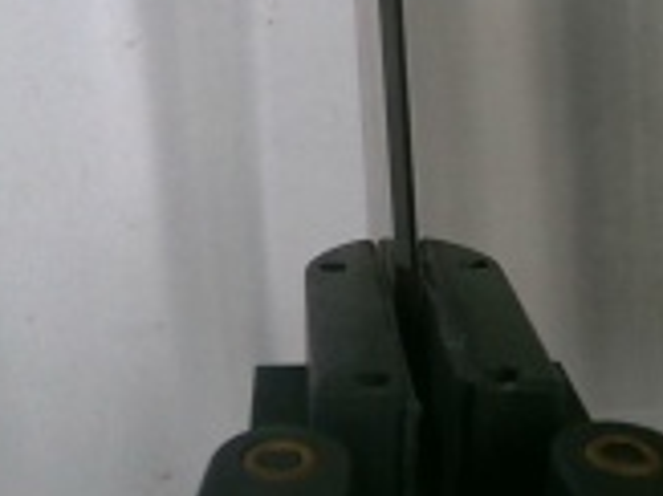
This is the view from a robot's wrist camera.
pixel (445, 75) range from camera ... 0.146 m.
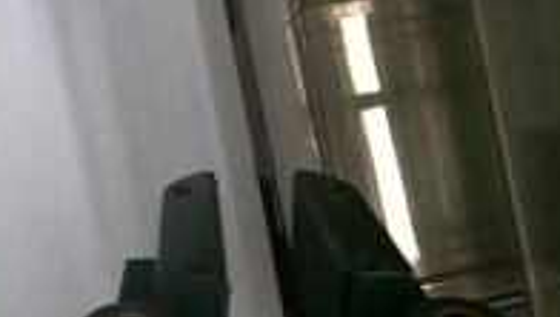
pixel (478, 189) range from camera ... 0.164 m.
